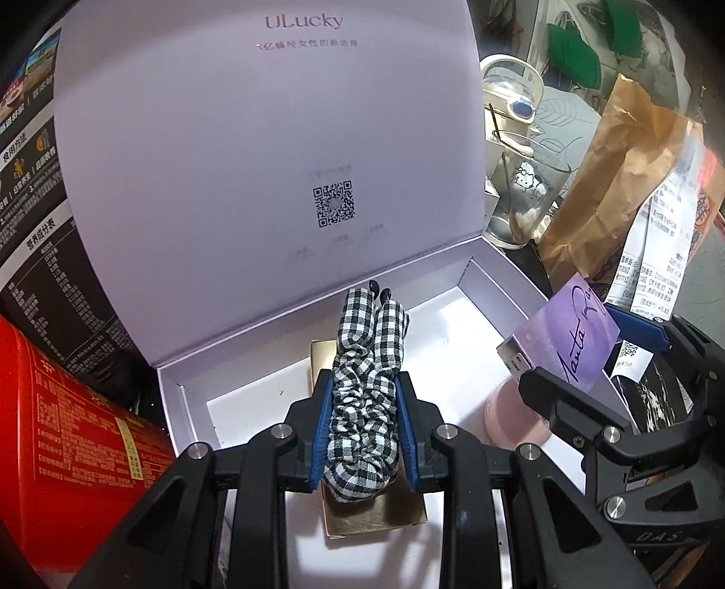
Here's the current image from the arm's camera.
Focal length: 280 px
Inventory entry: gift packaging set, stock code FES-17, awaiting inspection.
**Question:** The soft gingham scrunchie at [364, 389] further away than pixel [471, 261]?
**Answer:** No

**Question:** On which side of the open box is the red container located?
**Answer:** The red container is to the left of the open box.

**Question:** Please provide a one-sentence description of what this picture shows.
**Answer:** A black gripper holds a gingham fabric item over an open lilac box, while a second gripper at the right holds a small purple carton.

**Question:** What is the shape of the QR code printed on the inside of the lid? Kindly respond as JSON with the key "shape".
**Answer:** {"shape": "square"}

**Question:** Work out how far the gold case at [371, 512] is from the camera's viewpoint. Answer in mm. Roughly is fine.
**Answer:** 95 millimeters

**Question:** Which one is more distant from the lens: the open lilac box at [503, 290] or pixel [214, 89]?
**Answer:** The open lilac box at [503, 290]

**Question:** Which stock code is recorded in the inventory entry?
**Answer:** The recorded stock code is FES-17.

